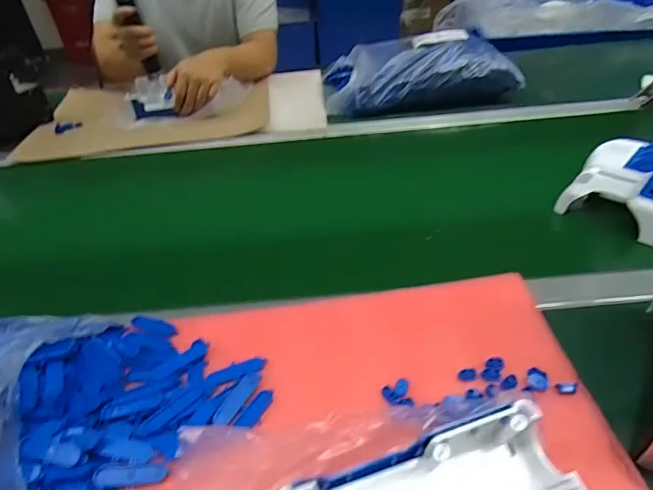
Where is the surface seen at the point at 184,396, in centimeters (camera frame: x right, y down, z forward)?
(-12.6, 13.5, 40.8)

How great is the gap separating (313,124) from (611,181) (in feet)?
1.658

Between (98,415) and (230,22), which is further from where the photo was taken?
(230,22)

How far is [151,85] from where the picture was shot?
1024mm

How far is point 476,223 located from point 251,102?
0.568m

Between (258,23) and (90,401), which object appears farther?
(258,23)

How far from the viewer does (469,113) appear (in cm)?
95.0

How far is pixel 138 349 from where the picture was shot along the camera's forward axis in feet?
1.488

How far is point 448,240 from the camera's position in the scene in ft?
2.263

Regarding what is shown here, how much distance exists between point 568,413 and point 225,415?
0.943 feet

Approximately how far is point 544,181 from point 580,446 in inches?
14.82

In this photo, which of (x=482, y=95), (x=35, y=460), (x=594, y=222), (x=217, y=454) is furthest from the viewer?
(x=482, y=95)

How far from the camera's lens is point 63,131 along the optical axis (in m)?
0.933

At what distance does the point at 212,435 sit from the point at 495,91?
841 mm

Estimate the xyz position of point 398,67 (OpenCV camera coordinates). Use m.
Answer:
(0.138, -0.341, 0.885)

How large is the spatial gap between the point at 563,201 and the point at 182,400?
0.517 m

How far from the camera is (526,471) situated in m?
0.322

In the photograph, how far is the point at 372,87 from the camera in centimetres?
87.3

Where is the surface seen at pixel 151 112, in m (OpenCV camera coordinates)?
(-0.358, -0.271, 0.939)

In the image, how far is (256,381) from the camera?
1.384 ft

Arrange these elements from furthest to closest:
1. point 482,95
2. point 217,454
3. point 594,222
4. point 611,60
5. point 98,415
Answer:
point 611,60, point 482,95, point 594,222, point 98,415, point 217,454

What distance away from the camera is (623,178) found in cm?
59.1

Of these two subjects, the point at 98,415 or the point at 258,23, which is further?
the point at 258,23
